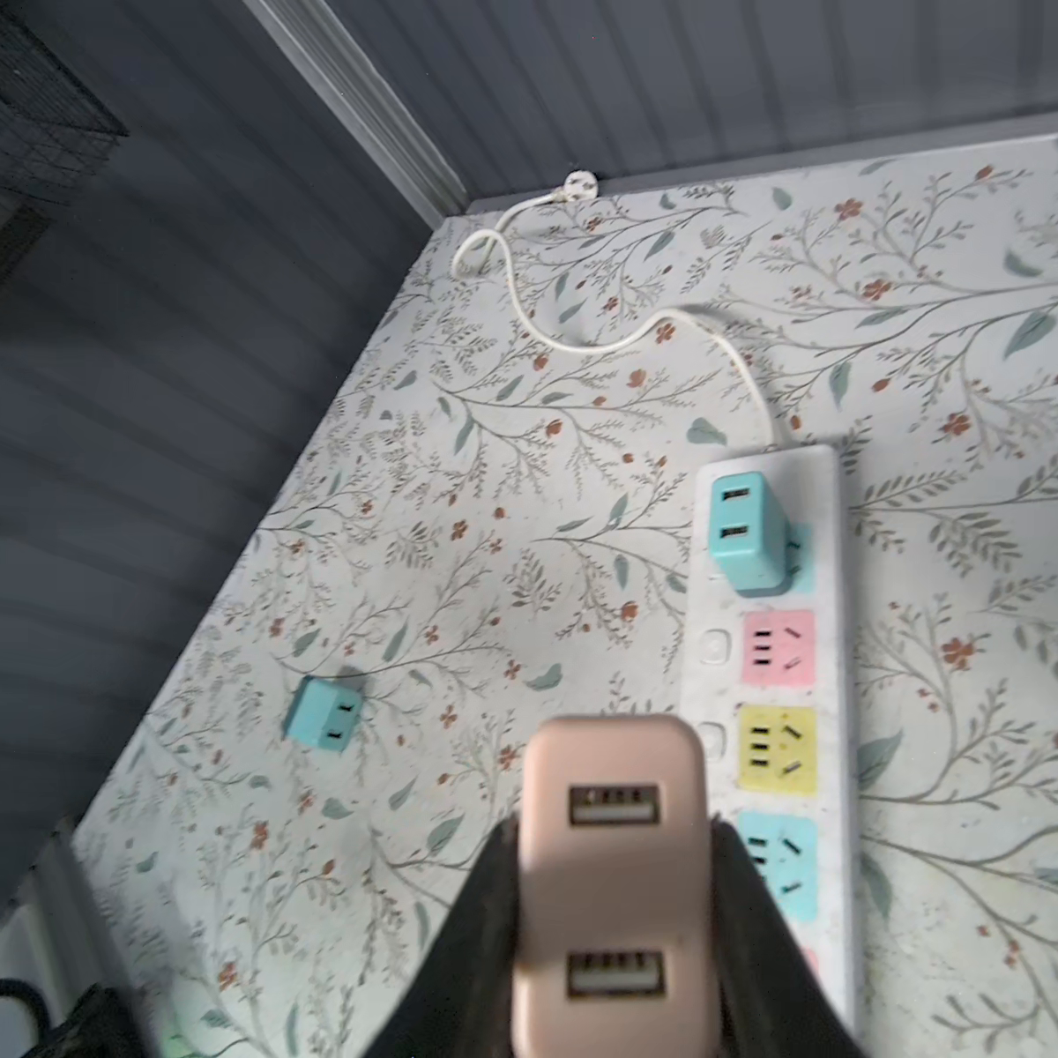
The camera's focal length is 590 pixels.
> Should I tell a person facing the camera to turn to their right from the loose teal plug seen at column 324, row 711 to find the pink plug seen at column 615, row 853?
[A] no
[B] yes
[A] no
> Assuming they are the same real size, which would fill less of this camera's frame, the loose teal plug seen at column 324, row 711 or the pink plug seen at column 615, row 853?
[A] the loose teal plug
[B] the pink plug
[A] the loose teal plug
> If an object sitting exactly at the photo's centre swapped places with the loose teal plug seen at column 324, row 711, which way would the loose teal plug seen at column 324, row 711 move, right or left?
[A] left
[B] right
[B] right
